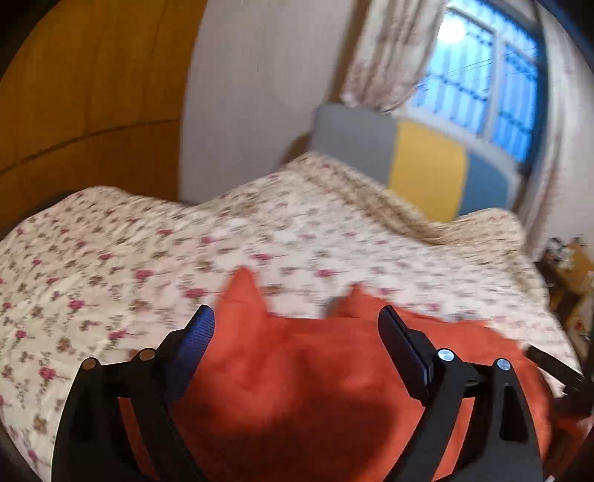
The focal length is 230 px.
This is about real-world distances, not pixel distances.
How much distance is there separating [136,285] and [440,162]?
116.3cm

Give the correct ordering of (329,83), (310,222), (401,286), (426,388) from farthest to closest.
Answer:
(329,83), (310,222), (401,286), (426,388)

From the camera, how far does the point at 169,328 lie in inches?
8.55

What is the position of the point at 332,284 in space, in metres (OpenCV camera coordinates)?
(0.055, 0.057, 0.343)

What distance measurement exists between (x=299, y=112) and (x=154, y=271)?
1.21m

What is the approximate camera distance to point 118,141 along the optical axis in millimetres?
838

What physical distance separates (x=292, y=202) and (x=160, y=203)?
36.1cm

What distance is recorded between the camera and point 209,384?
14.2 cm

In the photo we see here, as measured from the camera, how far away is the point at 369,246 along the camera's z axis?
1.915ft

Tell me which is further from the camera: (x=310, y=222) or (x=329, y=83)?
(x=329, y=83)

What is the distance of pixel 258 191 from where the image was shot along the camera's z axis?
0.70 m

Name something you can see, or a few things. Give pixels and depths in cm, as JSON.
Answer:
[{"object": "puffy orange padded garment", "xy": [308, 375], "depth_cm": 16.0}]

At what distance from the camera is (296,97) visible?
111.2 centimetres

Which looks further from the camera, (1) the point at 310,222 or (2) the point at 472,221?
(2) the point at 472,221

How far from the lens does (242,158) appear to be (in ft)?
4.52

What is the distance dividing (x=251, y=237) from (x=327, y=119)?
789 millimetres

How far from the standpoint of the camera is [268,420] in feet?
0.42

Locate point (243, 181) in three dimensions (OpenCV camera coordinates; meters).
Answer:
(-0.354, -0.444, 1.449)
